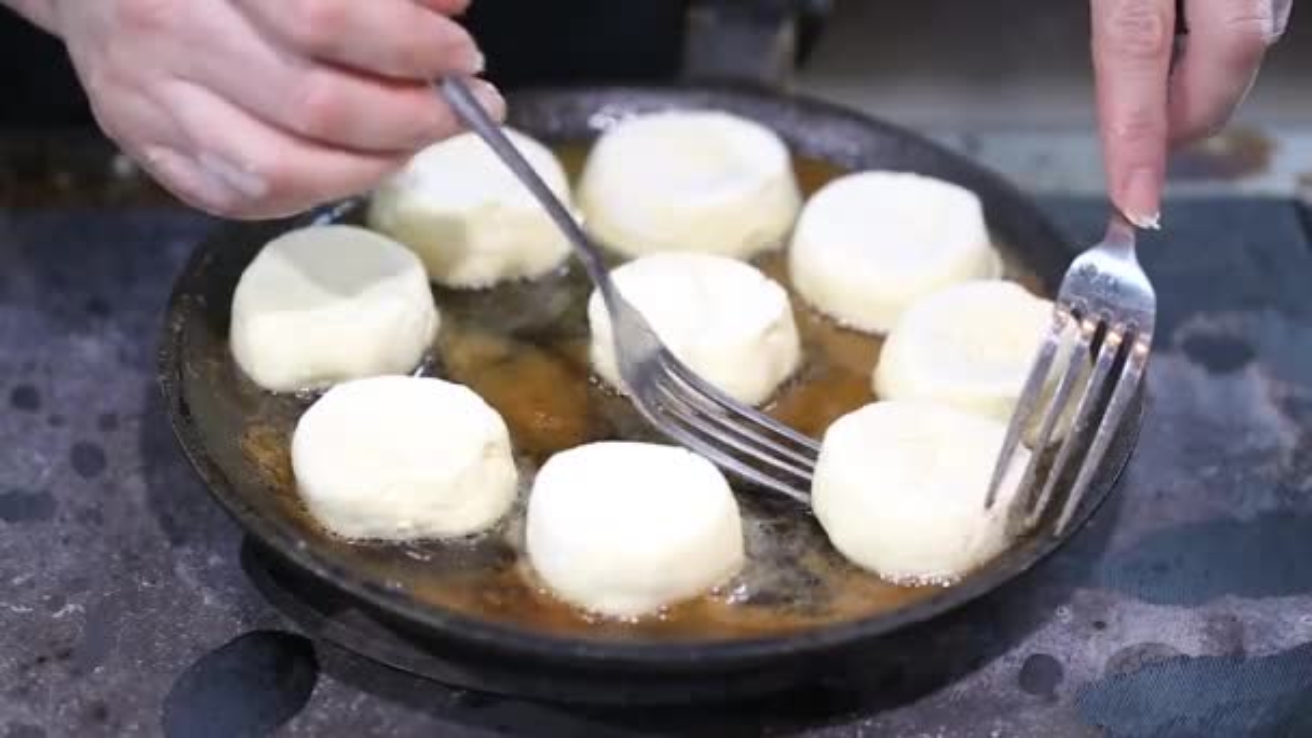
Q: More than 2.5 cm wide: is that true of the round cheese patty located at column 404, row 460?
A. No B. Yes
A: B. Yes
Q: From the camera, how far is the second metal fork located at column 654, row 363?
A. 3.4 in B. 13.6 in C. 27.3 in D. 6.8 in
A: C. 27.3 in
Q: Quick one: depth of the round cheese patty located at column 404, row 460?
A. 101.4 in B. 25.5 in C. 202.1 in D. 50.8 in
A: B. 25.5 in
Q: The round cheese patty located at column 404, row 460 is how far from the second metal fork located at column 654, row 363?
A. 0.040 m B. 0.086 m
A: B. 0.086 m
